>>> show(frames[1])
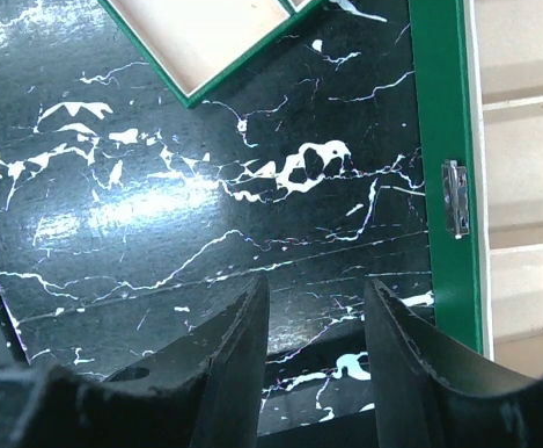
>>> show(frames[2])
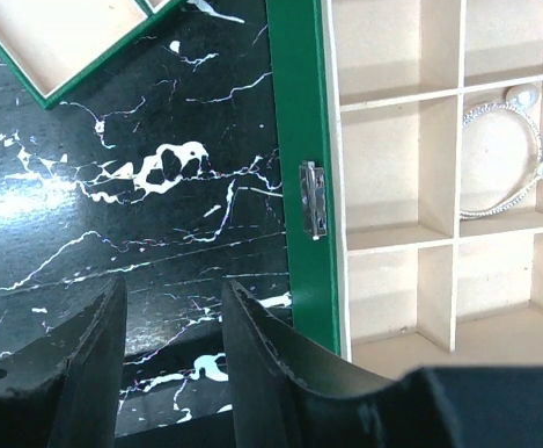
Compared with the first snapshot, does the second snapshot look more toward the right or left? right
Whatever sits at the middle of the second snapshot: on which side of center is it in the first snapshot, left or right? right
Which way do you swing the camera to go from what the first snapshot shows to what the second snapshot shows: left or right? right
